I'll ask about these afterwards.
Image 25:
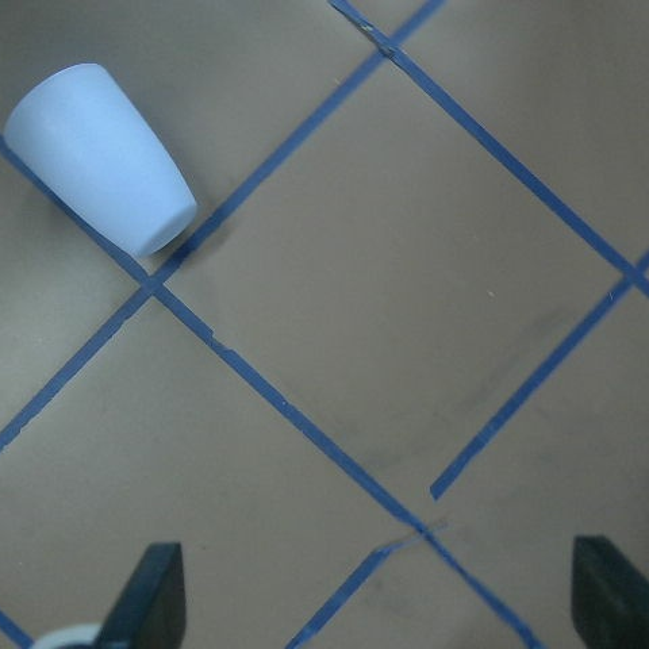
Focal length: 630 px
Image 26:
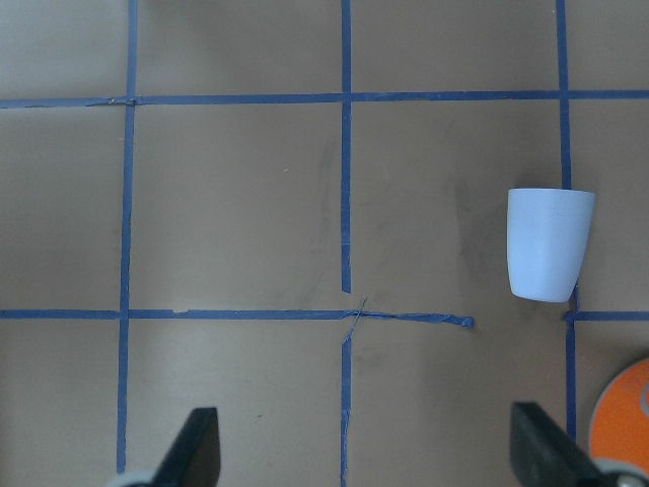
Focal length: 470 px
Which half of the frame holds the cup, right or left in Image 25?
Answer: left
